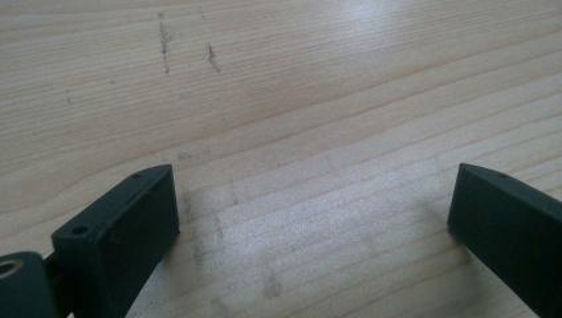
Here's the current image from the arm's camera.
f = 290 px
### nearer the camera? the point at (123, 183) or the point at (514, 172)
The point at (123, 183) is closer.

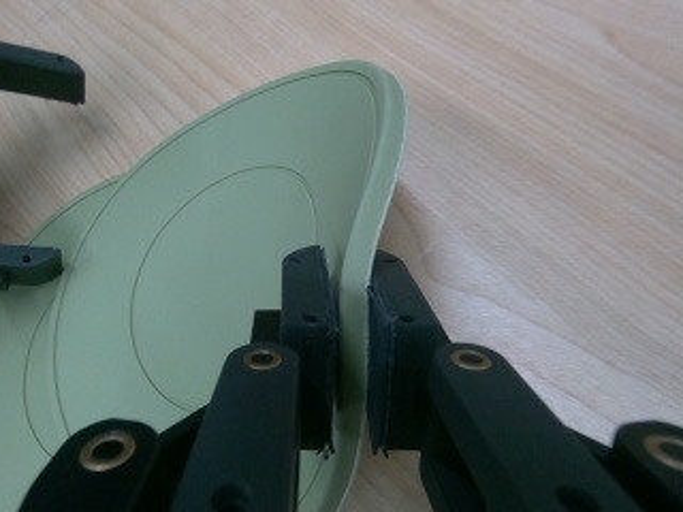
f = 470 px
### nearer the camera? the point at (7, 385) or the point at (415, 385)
The point at (415, 385) is closer.

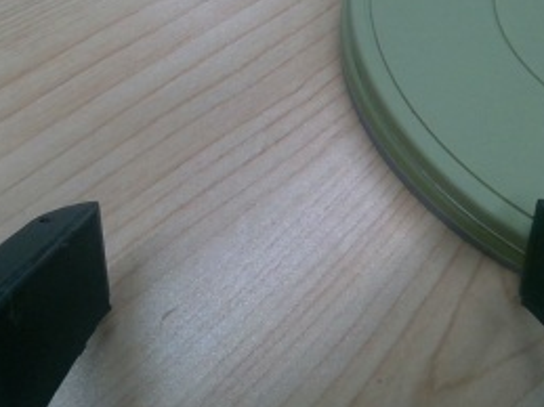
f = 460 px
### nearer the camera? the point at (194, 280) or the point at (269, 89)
The point at (194, 280) is closer.

